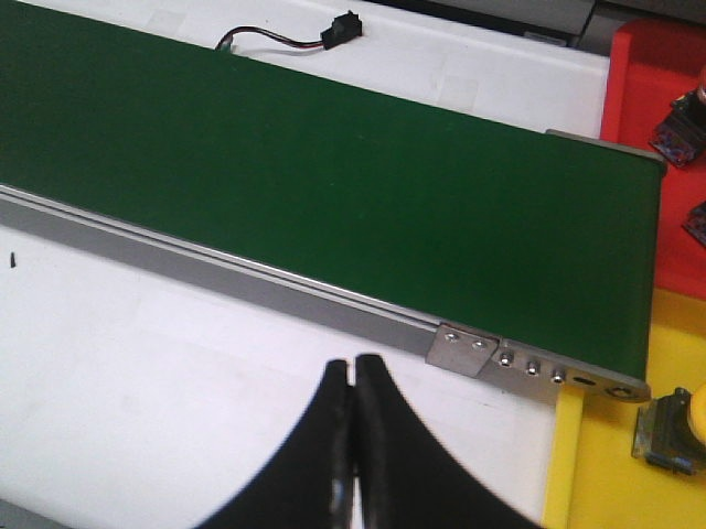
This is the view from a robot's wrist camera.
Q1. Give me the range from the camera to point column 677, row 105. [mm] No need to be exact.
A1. About 410 mm from the camera.

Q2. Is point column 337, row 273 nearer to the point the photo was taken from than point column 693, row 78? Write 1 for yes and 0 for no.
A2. 1

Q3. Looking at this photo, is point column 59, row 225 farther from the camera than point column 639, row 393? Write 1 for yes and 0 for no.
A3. 1

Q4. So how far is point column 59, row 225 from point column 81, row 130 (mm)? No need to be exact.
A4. ~84 mm

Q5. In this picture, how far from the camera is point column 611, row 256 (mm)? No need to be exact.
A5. It's about 320 mm away.

